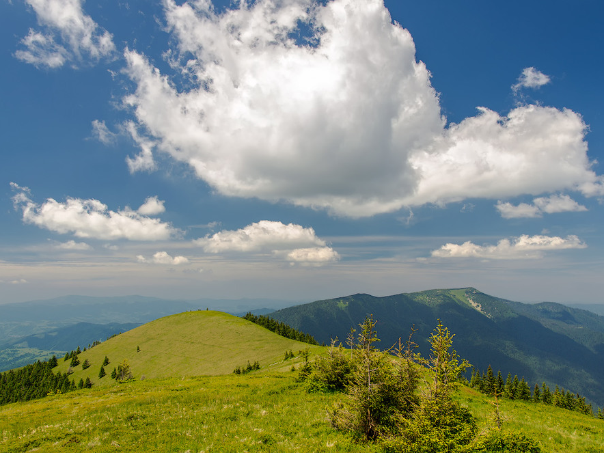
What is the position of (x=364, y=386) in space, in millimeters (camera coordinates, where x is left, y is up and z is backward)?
(-4280, -11481, -19635)

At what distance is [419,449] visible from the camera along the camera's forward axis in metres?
14.4

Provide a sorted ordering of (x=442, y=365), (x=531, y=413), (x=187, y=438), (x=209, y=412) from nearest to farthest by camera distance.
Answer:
(x=442, y=365) → (x=187, y=438) → (x=209, y=412) → (x=531, y=413)

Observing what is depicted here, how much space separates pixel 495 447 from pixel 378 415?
6646 mm

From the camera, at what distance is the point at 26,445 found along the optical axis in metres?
17.7

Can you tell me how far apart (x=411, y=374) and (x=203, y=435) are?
15.1 m

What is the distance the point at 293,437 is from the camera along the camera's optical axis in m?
20.1

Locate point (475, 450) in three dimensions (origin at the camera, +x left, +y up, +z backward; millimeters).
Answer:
(-8796, -11734, -14411)

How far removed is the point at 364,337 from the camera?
2161cm

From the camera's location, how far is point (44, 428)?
65.9 ft

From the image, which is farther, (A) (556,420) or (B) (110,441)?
(A) (556,420)

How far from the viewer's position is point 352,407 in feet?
67.0

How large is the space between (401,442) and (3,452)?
22.8 meters

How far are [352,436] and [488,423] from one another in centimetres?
1131

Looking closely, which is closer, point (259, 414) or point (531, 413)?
point (259, 414)

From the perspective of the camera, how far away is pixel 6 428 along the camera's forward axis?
20123 millimetres

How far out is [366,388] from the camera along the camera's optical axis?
63.2 ft

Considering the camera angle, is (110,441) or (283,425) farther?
(283,425)

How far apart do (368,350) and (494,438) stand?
8127mm

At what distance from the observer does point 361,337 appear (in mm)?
21597

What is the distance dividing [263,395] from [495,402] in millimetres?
21624

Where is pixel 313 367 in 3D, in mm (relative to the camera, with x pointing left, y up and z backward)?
(-1583, -19720, -37969)

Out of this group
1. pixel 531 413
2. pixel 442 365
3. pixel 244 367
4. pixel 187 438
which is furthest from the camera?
pixel 244 367
